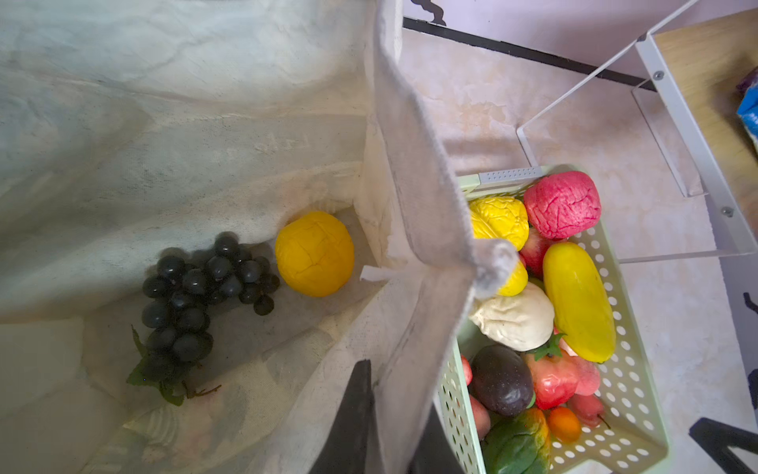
Query: Is the yellow fruit at x=314, y=251 under 4 centimeters wide? Answer yes or no.
Result: no
Query: For the yellow fruit at x=314, y=251 to reach the green leaf at x=135, y=336, which vertical direction in the image does it need to move?
Result: down
Query: Taking the yellow fruit at x=314, y=251 as the fixed target, in which direction, right or left, must the green leaf at x=135, y=336 travel within the frame?
Result: right
Query: The green basket at x=630, y=446 doesn't move. Which way, right or left, does the yellow fruit at x=314, y=251 need to travel in the image to reach it?
Result: right
Query: In this photo, would you say the green basket at x=630, y=446 is down or up from the yellow fruit at x=314, y=251?
Result: down
